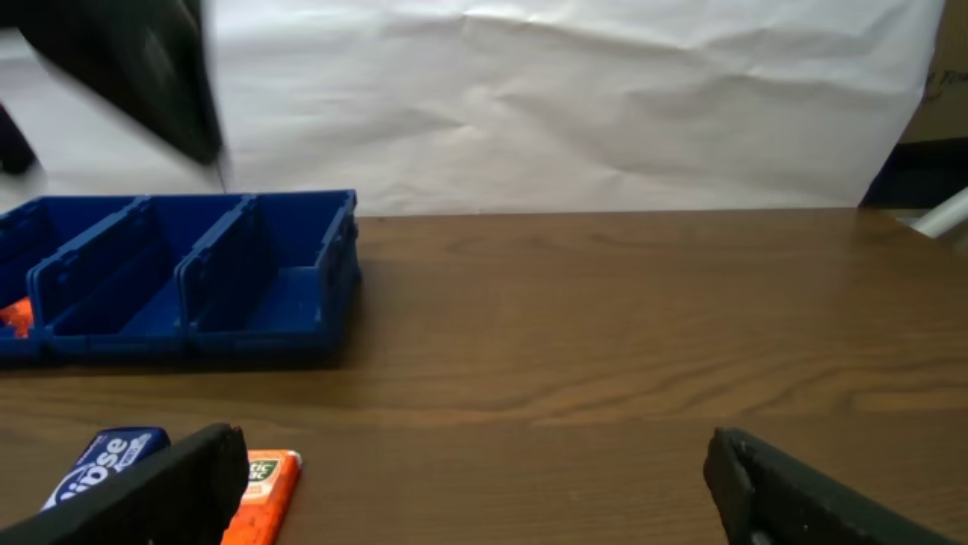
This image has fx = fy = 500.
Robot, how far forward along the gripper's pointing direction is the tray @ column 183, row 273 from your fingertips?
approx. 0.220 meters

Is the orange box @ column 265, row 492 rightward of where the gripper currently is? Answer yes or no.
no

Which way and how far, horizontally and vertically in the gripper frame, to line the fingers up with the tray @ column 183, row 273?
0.208 meters to the left, then 0.083 meters down

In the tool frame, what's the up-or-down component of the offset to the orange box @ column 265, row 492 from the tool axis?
0.150 meters down

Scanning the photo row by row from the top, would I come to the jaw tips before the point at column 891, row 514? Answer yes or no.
yes

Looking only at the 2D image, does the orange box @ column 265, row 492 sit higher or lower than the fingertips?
lower

